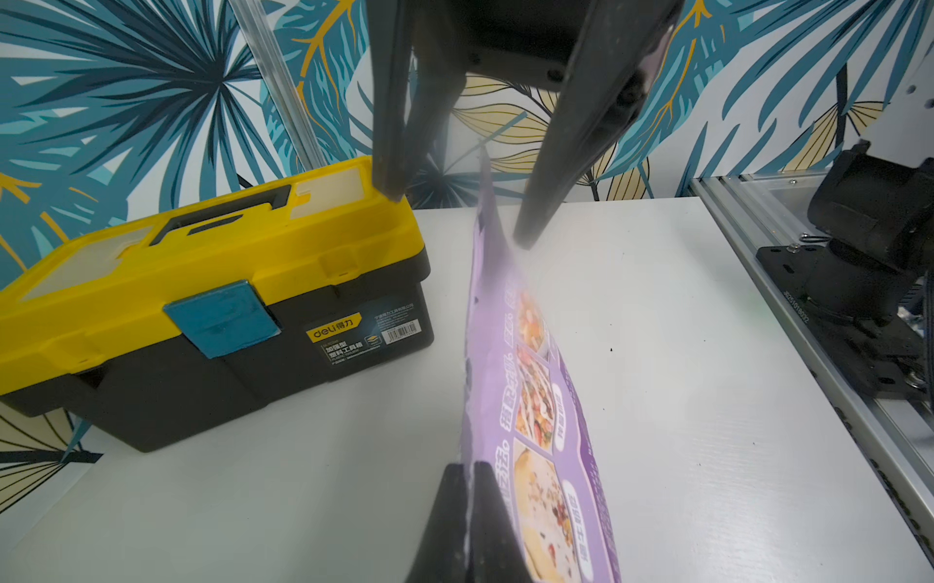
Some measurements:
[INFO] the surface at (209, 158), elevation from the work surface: 18 cm
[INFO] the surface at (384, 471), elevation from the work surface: 0 cm
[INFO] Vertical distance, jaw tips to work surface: 19 cm
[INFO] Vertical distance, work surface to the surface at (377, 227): 16 cm
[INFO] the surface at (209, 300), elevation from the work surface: 15 cm
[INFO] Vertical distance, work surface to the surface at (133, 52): 32 cm
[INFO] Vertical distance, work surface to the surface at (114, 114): 26 cm
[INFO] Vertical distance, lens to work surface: 29 cm
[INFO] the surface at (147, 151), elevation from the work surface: 22 cm
